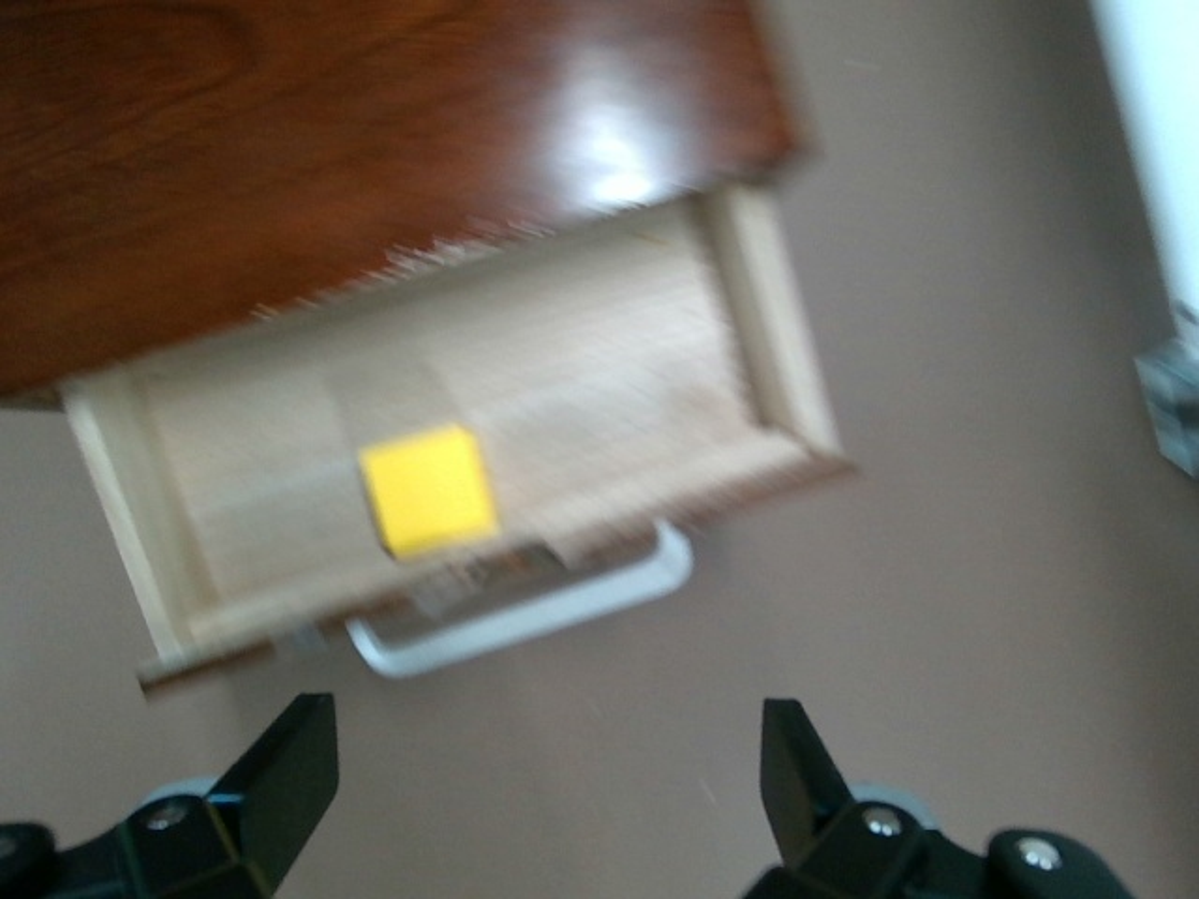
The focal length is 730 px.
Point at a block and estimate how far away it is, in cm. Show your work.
Position in the image: (429, 491)
Endpoints: (371, 508), (487, 476)
Span in pixels = sqrt((487 - 371)^2 + (508 - 476)^2) = 120 px
Physical span ≈ 5.7 cm
Distance from the camera = focal length * physical span / span in pixels = 730 * 5.7 / 120 = 34.7 cm
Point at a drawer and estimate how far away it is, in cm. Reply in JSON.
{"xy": [750, 356], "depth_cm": 38.2}
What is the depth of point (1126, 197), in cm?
54.2
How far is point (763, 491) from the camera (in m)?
0.32
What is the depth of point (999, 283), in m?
0.53
